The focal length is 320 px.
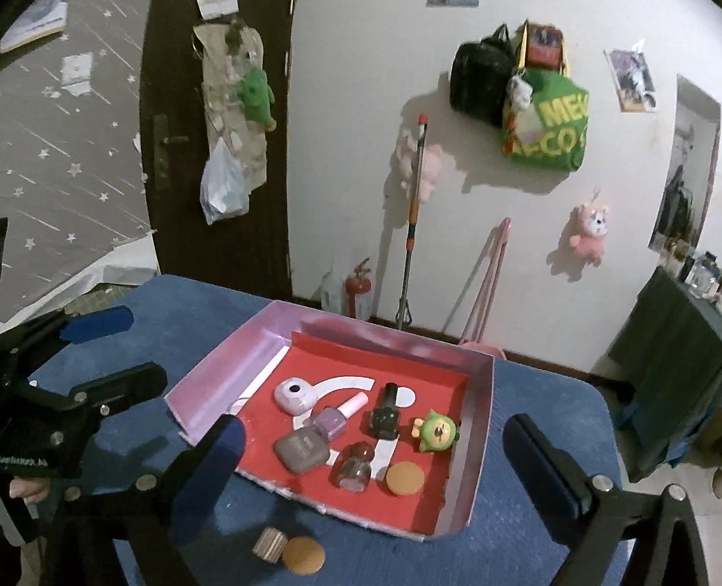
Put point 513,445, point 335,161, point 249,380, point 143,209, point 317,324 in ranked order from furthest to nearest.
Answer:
point 335,161
point 143,209
point 317,324
point 249,380
point 513,445

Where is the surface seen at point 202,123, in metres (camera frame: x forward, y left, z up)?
(0.902, 0.565, 0.625)

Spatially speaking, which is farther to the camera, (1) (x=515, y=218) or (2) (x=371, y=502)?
(1) (x=515, y=218)

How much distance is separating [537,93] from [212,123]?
43.85 inches

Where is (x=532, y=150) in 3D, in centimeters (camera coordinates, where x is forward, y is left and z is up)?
(90.7, -59.5, 52.5)

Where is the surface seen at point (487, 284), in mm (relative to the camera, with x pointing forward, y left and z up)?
(1335, -571, 48)

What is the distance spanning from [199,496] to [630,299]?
1.641m

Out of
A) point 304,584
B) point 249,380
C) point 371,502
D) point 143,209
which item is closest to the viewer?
point 304,584

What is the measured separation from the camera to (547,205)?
3.582 feet

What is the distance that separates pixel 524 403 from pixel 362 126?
127.0cm

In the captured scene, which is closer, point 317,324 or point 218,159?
point 317,324

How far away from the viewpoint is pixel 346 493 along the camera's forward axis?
10.38 inches

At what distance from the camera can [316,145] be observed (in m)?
1.368

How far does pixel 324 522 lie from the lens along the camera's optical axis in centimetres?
23.5

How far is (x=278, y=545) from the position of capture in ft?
0.642

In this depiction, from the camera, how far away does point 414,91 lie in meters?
1.090

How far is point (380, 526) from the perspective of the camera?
8.10 inches

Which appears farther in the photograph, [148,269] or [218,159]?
[218,159]

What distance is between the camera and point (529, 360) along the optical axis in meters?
1.419

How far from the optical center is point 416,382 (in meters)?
0.395

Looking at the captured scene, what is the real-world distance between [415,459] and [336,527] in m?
0.115

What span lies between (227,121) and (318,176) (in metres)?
0.560

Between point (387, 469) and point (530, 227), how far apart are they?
1.203 m
